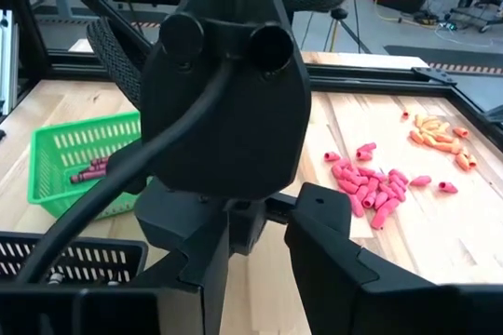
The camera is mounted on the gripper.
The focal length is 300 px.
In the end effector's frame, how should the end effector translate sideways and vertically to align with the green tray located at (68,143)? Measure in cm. 20.0 centimetres left, then 3.7 centimetres down
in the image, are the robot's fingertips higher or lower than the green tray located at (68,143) lower
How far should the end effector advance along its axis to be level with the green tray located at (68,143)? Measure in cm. 23.6 centimetres
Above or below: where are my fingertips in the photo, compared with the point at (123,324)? above
